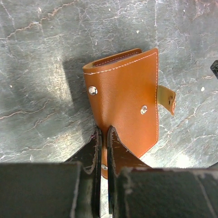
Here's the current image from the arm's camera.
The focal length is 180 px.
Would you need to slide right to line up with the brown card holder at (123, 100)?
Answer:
yes
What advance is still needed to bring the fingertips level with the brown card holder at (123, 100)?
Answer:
0.016 metres
